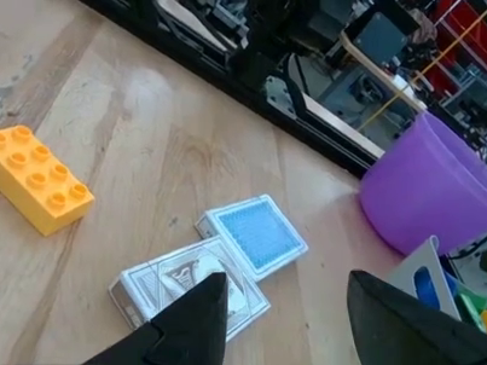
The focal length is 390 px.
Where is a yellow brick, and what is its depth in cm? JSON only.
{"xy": [11, 157], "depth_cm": 21.2}
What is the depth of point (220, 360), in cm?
9.4
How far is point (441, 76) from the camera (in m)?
4.124
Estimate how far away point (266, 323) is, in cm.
28.9
